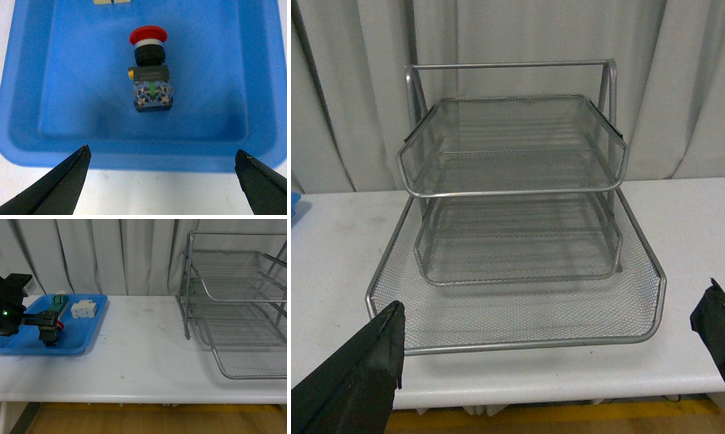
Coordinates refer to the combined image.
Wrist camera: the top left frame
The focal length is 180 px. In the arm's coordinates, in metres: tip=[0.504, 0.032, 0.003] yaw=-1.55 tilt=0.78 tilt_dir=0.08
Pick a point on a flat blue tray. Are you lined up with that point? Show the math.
Flat blue tray: at (67, 90)
Spot straight below the gripper: (156, 151)
Error right in the picture ≈ -0.102 m
Error up in the picture ≈ 0.068 m
Picture right, in the arm's axes = (cos(yaw), sin(yaw)) = (cos(-1.55), sin(-1.55)) = (0.021, -1.000)
Picture up, in the arm's axes = (-sin(yaw), cos(yaw)) = (1.000, 0.021)
Move = error right × picture right + error up × picture up = -0.102 × (0.021, -1.000) + 0.068 × (1.000, 0.021) = (0.066, 0.103) m
Goal = tip + move = (0.504, 0.032) + (0.066, 0.103) = (0.570, 0.135) m
Distance to move = √(0.066² + 0.103²) = 0.122 m
Lined up (within 0.02 m)? 0.122 ≥ 0.02, so no
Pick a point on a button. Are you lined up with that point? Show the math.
Button: at (150, 71)
Spot straight below the gripper: (156, 151)
Error right in the picture ≈ -0.005 m
Error up in the picture ≈ 0.075 m
Picture right, in the arm's axes = (cos(yaw), sin(yaw)) = (cos(-1.55), sin(-1.55)) = (0.021, -1.000)
Picture up, in the arm's axes = (-sin(yaw), cos(yaw)) = (1.000, 0.021)
Move = error right × picture right + error up × picture up = -0.005 × (0.021, -1.000) + 0.075 × (1.000, 0.021) = (0.075, 0.007) m
Goal = tip + move = (0.504, 0.032) + (0.075, 0.007) = (0.579, 0.039) m
Distance to move = √(0.075² + 0.007²) = 0.075 m
Lined up (within 0.02 m)? 0.075 ≥ 0.02, so no
